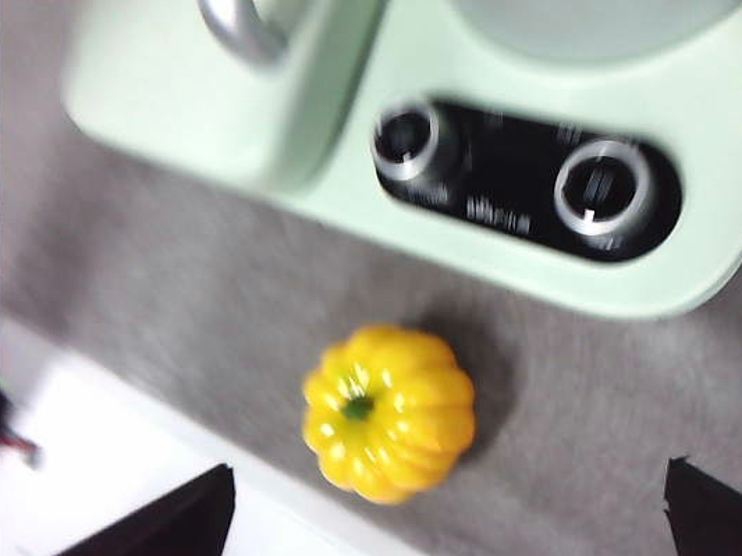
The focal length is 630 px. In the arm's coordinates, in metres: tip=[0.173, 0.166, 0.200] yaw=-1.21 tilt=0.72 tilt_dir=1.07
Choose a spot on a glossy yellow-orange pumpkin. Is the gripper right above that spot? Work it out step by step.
Glossy yellow-orange pumpkin: at (390, 418)
Spot straight below the gripper: (647, 455)
Offset right in the image ≈ -0.099 m
Offset up in the image ≈ 0.015 m
Image right, in the arm's axes = (cos(yaw), sin(yaw)) = (cos(-1.21), sin(-1.21)) = (0.353, -0.936)
Image up, in the arm's axes = (-sin(yaw), cos(yaw)) = (0.936, 0.353)
Move = offset right * image right + offset up * image up = -0.099 * (0.353, -0.936) + 0.015 * (0.936, 0.353) = (-0.021, 0.098) m
New position = tip + move = (0.173, 0.166) + (-0.021, 0.098) = (0.152, 0.264) m
Length of the move = sqrt((-0.021)^2 + 0.098^2) = 0.100 m
Lined up (within 0.02 m)? 0.100 >= 0.02, so no
